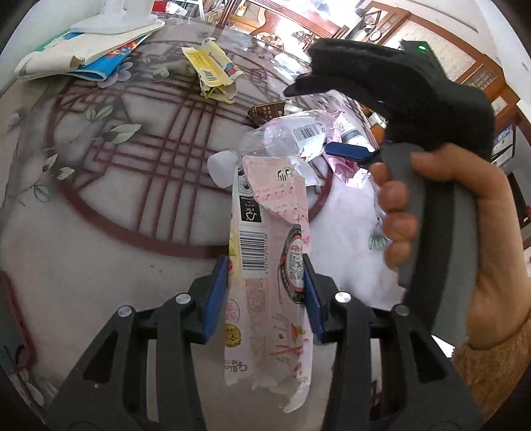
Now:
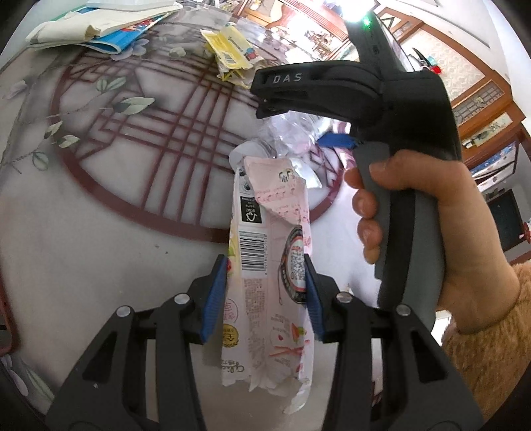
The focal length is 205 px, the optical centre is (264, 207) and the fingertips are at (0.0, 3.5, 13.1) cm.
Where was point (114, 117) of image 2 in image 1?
[105, 147]
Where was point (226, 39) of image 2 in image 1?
[207, 55]
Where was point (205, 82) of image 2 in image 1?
[189, 102]
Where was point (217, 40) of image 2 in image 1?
[198, 58]
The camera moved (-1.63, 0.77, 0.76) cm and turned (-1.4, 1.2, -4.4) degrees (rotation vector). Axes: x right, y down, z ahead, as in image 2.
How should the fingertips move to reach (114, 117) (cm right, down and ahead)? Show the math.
Same point in image 1: (105, 147)
Lens distortion: too large to triangulate
Depth by eye ≈ 13.3 cm
Right of the camera ≈ -13.4 cm
Down from the camera ≈ -8.1 cm
From the fingertips = (right, down, depth) - fingertips = (-13.4, -8.1, 13.3) - (0.0, 3.5, 13.1) = (-13.4, -11.6, 0.2) cm
Is that point where the fingertips would close? no
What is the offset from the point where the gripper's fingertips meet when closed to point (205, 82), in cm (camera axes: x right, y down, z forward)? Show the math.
Same point in image 1: (189, 102)
Lens distortion: large, but it has little effect on this depth
Without the rotation = (189, 102) rotated by (1.4, -1.2, 4.4) degrees = (192, 89)
Shift in x = 192 - 205 = -13 px
Pixels from centre = 192 - 264 = -72 px
Depth = (focal length · move right - pixels from centre · move ahead) / shift = (205 · (-1.63) - (-72) · 0.76) / (-13) = (-334.15 - (-54.72)) / (-13) = -279.43 / (-13) = 21.5 cm
Right of the camera ≈ -7.4 cm
Down from the camera ≈ -15.8 cm
From the fingertips = (right, down, depth) - fingertips = (-7.4, -15.8, 21.5) - (0.0, 3.5, 13.1) = (-7.4, -19.3, 8.4) cm
Is that point where the fingertips would close? no
